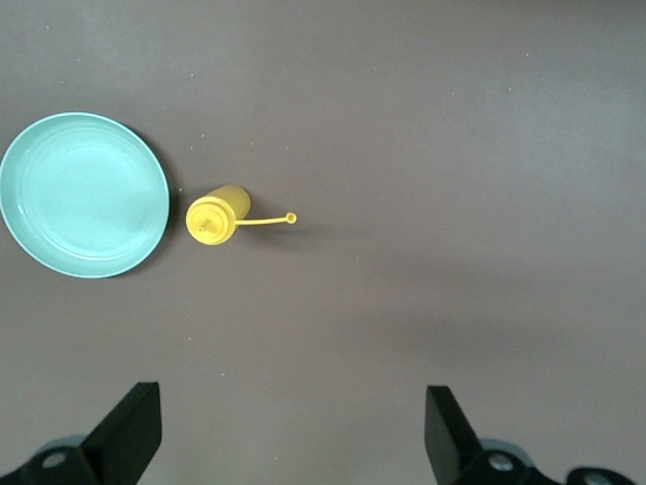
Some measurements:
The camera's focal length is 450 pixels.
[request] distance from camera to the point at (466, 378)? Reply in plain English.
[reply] Around 64.2 cm.
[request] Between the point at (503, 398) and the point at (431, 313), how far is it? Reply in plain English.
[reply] About 17.5 cm apart.
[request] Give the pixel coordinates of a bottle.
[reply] (220, 217)
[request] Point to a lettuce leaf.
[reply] This image doesn't seem to have a lettuce leaf in it.
